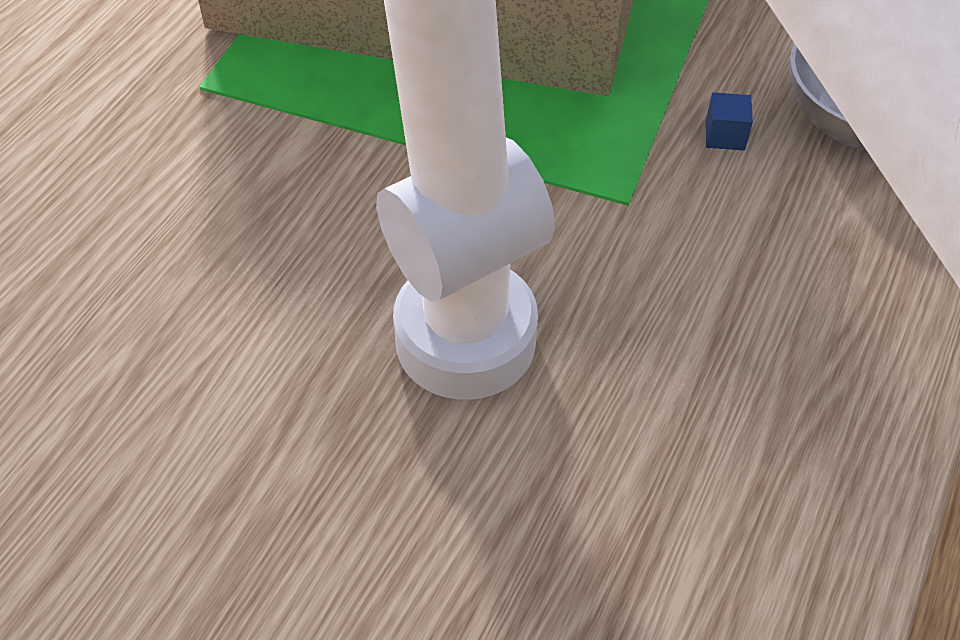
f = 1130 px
Input: How far is pixel [401, 177] from me, looking through this camera?
Output: I'd say 74.3 cm.
Input: Depth-wise, which is further back, the block at [728, 121] or pixel [496, 185]?
Output: I'd go with the block at [728, 121].
Input: what depth is pixel [832, 327] at
Output: About 67.3 cm from the camera.
Input: Along the viewing direction, how far away is pixel [459, 92]?
Output: Looks like 49.1 cm.
